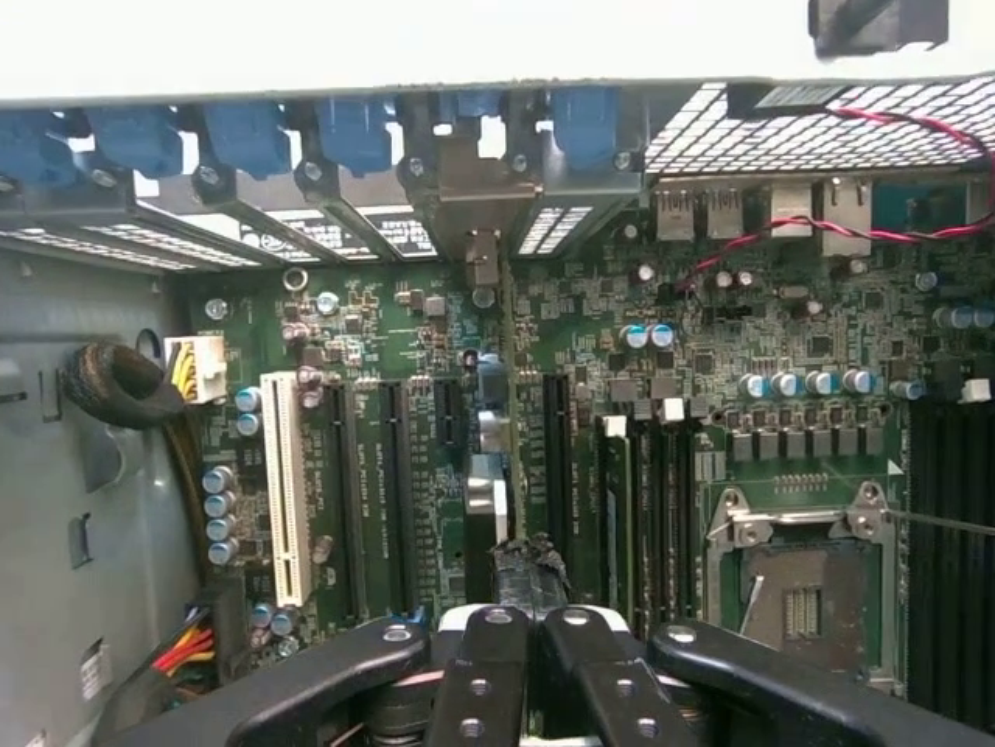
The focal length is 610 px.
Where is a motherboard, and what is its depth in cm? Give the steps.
Position in the image: (695, 434)
Edge pixels: (203, 425), (909, 458)
Apparent span = √((909 - 203)² + (458 - 425)²) = 707 px
True span ≈ 27.4 cm
Depth = focal length × true span / apparent span = 610 × 27.4 / 707 = 23.6 cm
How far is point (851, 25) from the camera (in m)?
0.081
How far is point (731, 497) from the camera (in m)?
0.238
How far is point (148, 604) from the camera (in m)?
0.205
